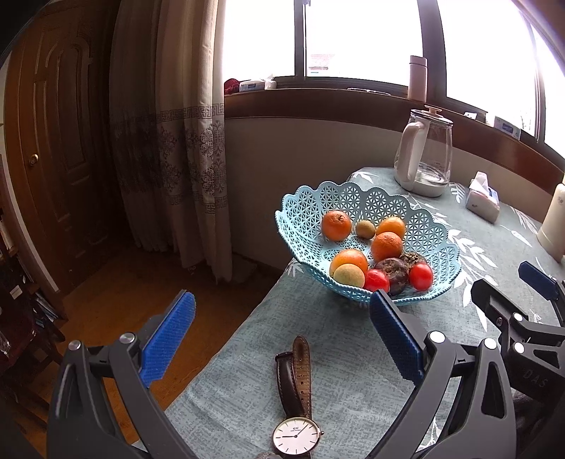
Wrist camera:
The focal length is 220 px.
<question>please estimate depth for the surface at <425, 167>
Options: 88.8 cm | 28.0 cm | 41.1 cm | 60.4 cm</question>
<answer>41.1 cm</answer>
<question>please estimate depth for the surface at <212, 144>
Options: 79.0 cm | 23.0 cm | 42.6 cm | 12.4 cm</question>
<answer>79.0 cm</answer>
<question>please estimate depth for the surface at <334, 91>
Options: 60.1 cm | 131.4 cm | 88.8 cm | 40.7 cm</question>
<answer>60.1 cm</answer>
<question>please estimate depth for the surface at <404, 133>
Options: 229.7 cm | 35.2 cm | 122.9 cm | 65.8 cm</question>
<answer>35.2 cm</answer>
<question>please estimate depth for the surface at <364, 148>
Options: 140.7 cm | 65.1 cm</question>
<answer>65.1 cm</answer>
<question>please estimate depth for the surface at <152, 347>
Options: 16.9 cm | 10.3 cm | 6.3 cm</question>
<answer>6.3 cm</answer>
